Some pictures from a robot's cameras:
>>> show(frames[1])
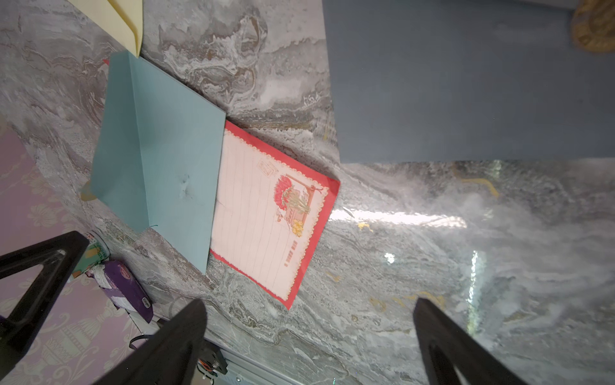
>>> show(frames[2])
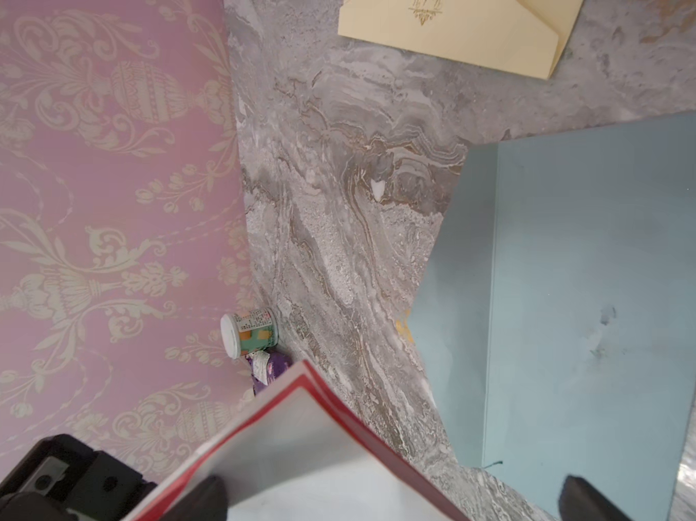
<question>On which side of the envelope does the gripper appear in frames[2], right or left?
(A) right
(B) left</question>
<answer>(B)</answer>
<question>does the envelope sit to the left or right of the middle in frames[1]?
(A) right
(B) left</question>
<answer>(B)</answer>
